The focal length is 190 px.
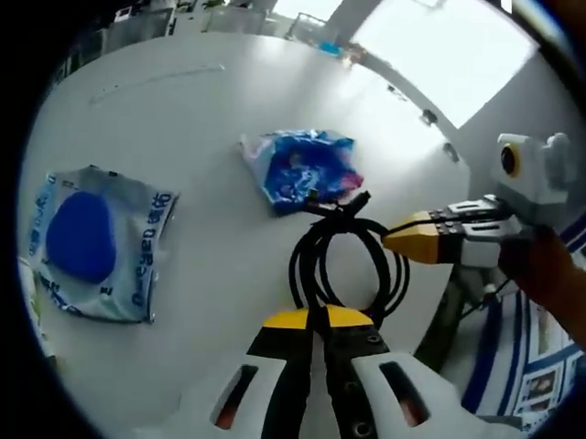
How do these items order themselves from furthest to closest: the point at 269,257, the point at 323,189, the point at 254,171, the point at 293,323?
the point at 323,189 → the point at 254,171 → the point at 269,257 → the point at 293,323

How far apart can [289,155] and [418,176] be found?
329mm

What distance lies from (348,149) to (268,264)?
172 millimetres

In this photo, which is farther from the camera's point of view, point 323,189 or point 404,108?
point 404,108

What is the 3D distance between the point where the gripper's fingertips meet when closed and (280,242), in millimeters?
60

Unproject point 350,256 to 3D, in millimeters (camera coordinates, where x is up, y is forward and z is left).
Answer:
(-30, 192, -38)

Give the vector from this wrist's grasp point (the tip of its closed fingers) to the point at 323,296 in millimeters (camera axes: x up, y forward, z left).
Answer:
(2, 2, -10)

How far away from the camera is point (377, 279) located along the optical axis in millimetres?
195

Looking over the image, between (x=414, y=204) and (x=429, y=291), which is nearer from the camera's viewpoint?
(x=429, y=291)

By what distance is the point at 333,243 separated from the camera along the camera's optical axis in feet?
0.625

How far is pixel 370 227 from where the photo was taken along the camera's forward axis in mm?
161

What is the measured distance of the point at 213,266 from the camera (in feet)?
0.429

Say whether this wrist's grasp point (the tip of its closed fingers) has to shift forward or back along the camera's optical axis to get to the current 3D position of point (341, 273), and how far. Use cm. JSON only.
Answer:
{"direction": "forward", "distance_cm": 5.3}

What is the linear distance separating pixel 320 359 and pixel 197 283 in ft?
0.371

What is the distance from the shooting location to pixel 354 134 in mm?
326

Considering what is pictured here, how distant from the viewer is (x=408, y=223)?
0.151m

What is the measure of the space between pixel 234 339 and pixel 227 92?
0.327 m

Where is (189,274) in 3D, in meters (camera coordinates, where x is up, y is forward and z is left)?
(-0.036, 0.119, 0.090)

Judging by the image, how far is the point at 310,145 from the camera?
203mm

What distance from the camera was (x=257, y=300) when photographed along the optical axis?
0.134 meters

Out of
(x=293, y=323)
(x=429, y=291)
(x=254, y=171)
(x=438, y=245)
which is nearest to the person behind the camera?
(x=293, y=323)

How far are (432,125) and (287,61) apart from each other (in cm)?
116.8

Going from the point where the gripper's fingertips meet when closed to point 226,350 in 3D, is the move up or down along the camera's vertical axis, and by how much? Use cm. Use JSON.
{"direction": "down", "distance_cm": 3.7}

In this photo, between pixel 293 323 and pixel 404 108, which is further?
pixel 404 108

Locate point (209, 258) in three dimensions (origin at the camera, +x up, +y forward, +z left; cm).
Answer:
(-2.4, 13.2, 7.8)

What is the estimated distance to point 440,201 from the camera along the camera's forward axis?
15.36 inches

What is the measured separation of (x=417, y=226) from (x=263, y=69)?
1.472 feet
